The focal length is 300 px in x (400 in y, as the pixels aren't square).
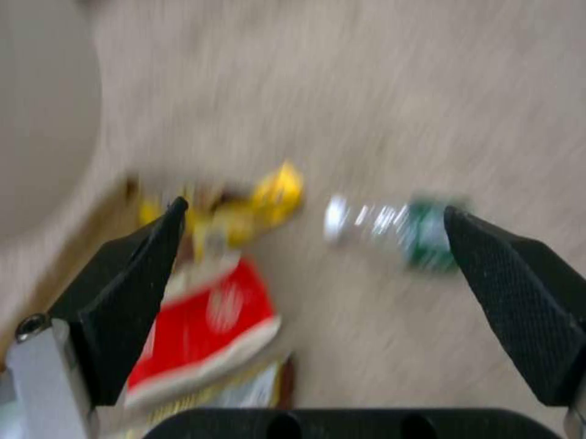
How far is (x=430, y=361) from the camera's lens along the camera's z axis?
244mm

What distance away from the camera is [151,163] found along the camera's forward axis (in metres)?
0.460

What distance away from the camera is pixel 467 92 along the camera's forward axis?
1.186ft

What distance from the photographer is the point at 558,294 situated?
73mm

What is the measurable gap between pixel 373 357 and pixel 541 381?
188 mm

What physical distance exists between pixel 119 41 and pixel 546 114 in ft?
2.228

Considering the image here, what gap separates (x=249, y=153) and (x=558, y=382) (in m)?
0.392

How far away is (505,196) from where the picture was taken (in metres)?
0.298

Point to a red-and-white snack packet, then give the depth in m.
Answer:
[208, 330], 0.318 m

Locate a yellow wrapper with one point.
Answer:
(274, 195)

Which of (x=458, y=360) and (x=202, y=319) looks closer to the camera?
(x=458, y=360)

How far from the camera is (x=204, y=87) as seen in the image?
504 mm

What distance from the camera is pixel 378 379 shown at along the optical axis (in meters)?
0.245

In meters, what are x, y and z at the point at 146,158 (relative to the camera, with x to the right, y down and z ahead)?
(-0.228, -0.074, 0.464)

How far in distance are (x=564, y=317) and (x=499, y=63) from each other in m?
0.405

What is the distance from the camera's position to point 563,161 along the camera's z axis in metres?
0.307

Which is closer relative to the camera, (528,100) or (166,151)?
(528,100)

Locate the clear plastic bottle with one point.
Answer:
(397,228)

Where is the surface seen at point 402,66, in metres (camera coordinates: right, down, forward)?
(0.147, -0.156, 0.396)
